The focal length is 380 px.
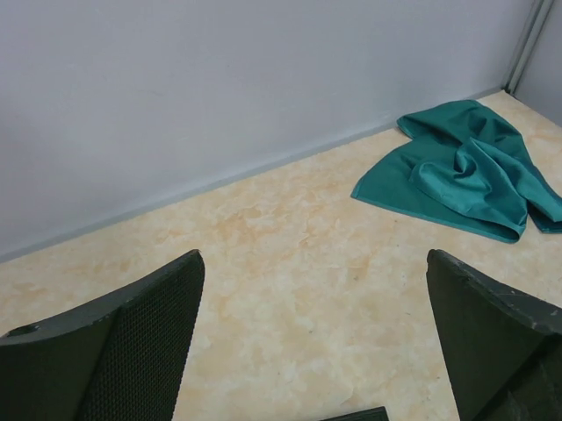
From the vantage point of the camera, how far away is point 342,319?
1.595 feet

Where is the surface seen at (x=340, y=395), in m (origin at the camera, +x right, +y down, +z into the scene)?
(0.068, 0.210, 0.425)

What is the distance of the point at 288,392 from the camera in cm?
43.3

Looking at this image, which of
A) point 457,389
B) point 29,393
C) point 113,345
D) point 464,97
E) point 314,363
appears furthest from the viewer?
point 464,97

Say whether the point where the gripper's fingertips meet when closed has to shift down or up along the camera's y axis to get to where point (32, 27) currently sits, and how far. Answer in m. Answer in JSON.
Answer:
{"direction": "up", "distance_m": 0.223}

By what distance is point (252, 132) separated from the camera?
0.655 meters

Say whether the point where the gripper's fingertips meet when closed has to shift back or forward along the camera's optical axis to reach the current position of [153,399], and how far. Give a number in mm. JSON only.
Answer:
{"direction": "back", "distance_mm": 42}

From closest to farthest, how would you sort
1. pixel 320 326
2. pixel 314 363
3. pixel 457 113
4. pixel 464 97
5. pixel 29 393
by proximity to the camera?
pixel 29 393, pixel 314 363, pixel 320 326, pixel 457 113, pixel 464 97

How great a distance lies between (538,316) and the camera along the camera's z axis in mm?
78

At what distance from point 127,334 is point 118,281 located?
0.504m

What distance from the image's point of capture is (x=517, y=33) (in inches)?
29.89

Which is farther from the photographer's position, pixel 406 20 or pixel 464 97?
pixel 464 97

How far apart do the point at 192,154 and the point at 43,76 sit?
0.732 ft

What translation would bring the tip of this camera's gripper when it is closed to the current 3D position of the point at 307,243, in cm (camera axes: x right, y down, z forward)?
(2.8, 3.0, 42.4)

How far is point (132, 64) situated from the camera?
0.510 metres

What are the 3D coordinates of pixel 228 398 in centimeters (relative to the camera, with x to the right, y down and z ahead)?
(-5.8, 21.4, 43.5)

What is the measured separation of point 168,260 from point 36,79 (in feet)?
0.918

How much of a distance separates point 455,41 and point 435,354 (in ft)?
1.925

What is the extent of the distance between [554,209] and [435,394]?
349 millimetres

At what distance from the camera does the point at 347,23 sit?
589 millimetres

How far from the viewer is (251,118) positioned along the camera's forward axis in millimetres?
636

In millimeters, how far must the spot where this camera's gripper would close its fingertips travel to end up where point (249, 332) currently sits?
367

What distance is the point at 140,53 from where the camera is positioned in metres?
0.505

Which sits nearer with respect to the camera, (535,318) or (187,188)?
(535,318)

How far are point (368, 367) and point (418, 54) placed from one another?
0.561m

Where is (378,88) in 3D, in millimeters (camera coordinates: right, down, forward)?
(186, -232, 703)

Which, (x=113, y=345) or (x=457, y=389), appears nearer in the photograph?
(x=113, y=345)
